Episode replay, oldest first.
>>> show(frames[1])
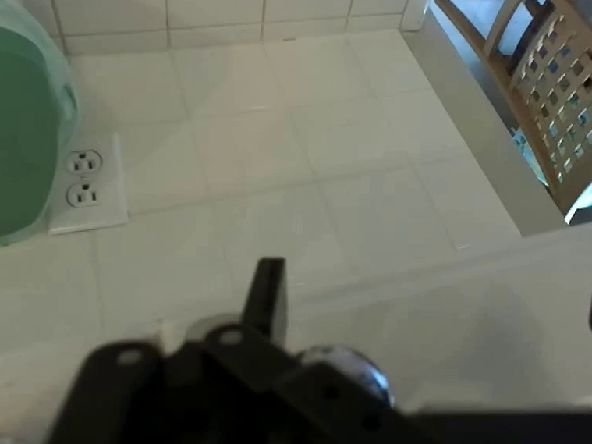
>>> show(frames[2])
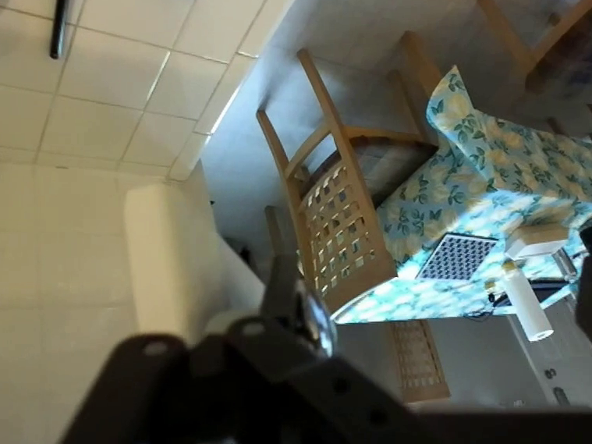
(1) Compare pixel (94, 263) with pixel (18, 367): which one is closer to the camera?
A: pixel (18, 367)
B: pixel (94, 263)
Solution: A: pixel (18, 367)
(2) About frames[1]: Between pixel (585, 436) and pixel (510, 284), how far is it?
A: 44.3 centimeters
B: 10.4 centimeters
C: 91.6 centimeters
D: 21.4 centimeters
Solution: B: 10.4 centimeters
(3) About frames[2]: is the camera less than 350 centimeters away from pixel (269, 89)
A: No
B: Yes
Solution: B: Yes
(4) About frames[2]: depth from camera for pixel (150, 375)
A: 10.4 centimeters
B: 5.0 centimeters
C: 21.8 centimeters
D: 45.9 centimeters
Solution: A: 10.4 centimeters
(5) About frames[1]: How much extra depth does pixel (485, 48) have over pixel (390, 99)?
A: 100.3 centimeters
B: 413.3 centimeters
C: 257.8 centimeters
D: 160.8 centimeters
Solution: A: 100.3 centimeters
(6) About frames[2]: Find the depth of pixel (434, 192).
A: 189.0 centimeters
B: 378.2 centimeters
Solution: A: 189.0 centimeters
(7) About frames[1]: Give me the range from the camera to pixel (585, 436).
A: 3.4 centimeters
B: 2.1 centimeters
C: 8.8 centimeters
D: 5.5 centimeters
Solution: C: 8.8 centimeters
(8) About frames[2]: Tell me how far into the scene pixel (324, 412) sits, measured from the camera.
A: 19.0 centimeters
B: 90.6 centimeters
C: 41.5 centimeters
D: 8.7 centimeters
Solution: D: 8.7 centimeters
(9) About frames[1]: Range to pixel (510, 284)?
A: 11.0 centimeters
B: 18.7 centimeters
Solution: B: 18.7 centimeters
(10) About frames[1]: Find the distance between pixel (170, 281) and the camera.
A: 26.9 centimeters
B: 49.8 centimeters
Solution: B: 49.8 centimeters
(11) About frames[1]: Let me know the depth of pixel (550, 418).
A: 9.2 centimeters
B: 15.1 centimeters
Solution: A: 9.2 centimeters
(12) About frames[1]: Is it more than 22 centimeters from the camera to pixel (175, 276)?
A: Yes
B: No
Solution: A: Yes
